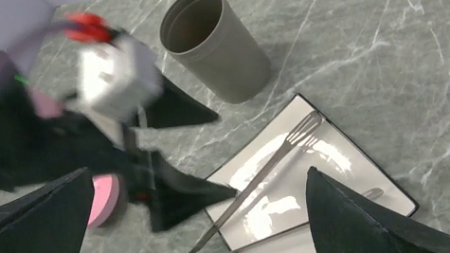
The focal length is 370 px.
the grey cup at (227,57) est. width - 10.0 cm
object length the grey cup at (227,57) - 18.3 cm
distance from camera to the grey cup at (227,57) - 50.5 cm
